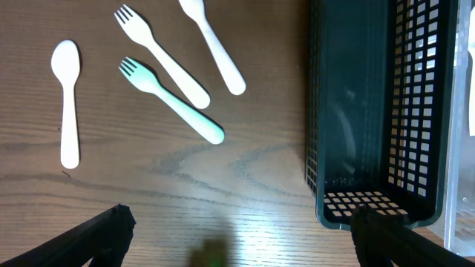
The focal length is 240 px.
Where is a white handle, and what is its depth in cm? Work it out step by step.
Pixel: (191, 89)
Edges: (152, 43), (207, 106)
Apparent span = √((207 - 152)² + (106 - 43)²) = 84 px
Real span ≈ 10.3 cm
Distance = focal length × real span / apparent span = 240 × 10.3 / 84 = 29.4 cm
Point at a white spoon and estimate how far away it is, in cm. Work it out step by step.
Pixel: (64, 58)
Edges: (65, 40), (65, 167)
Apparent span = 167 - 40 = 127 px
Real span ≈ 16.0 cm
Distance = focal length × real span / apparent span = 240 × 16.0 / 127 = 30.2 cm
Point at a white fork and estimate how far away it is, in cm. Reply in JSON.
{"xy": [132, 23], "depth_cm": 29.1}
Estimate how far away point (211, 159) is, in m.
0.32
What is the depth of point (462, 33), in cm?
29.9
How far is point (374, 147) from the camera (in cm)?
31.7
